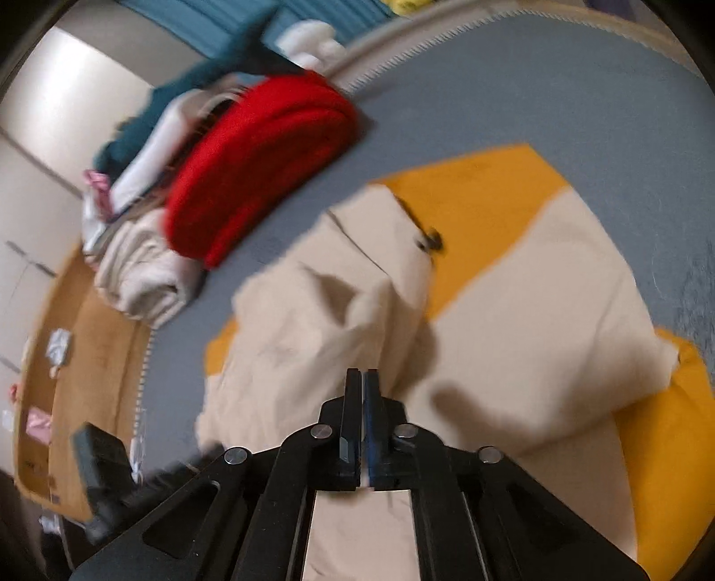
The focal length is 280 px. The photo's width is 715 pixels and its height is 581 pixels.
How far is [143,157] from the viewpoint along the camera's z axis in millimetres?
505

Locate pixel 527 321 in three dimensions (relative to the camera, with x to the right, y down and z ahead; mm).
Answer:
(124, 13, 180)

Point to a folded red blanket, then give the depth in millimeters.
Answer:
(259, 166), 505 millimeters

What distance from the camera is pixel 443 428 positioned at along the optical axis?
18.0 centimetres

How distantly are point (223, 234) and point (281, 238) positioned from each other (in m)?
0.233

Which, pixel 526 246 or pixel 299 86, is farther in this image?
pixel 299 86

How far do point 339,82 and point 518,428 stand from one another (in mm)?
1087

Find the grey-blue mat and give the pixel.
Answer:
(536, 90)

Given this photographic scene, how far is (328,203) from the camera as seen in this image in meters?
0.464

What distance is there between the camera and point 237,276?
23.26 inches

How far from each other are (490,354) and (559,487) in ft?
0.372

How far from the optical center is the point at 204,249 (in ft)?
2.190

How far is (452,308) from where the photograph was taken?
0.223 m

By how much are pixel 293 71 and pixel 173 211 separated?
18.03 inches

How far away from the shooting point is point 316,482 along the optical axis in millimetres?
67

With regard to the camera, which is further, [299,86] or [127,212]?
[127,212]

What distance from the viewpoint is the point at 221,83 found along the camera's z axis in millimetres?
521

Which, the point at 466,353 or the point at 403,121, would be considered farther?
the point at 403,121

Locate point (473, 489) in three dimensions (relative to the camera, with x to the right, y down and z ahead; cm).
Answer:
(3.3, 5.3, 6.2)
